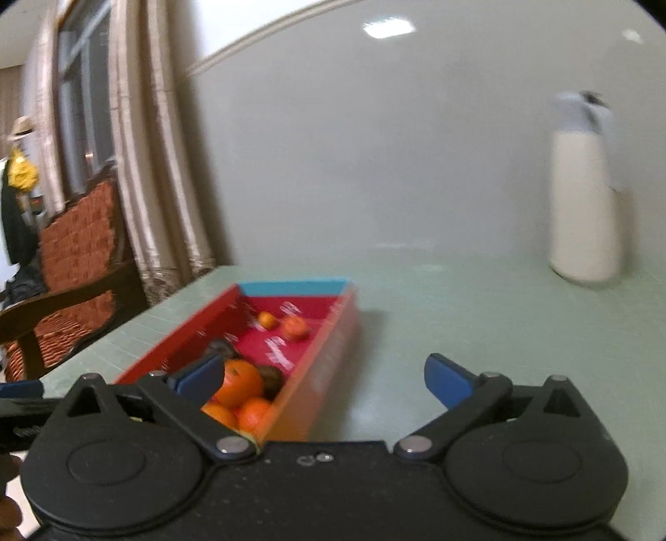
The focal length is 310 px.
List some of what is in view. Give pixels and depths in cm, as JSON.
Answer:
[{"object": "white bottle", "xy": [585, 200], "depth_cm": 27.7}, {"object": "large orange", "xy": [239, 383], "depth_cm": 21.9}]

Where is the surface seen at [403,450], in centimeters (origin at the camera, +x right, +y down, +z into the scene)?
(1.6, 3.4, 5.5)

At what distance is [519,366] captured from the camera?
0.765 ft

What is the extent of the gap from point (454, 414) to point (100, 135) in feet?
5.706

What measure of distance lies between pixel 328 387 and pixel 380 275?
0.276 meters

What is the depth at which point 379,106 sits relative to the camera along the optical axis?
1.559 feet

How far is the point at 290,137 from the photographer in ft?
1.894

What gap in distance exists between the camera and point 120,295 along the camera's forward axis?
751 millimetres

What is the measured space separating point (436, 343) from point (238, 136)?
1.988 feet

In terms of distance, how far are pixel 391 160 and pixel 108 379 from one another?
1.838ft

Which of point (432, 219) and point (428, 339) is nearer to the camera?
point (428, 339)

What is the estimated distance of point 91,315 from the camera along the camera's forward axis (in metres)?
0.920

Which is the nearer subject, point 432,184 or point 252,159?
point 432,184

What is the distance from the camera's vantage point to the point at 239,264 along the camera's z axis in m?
0.781

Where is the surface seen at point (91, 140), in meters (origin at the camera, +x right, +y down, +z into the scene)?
(-1.174, -0.715, 1.096)

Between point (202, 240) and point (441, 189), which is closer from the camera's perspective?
point (441, 189)

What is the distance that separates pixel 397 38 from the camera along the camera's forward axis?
15.95 inches

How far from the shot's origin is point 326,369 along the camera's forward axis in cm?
25.0
